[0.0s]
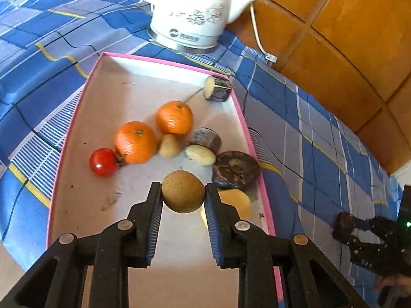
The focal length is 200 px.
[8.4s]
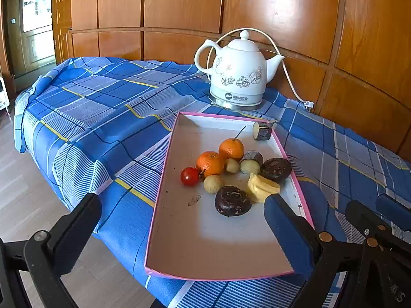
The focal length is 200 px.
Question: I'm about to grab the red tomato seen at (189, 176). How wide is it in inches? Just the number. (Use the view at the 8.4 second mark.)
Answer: 1.1

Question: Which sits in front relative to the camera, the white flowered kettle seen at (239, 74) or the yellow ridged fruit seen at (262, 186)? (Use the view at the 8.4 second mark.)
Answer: yellow ridged fruit

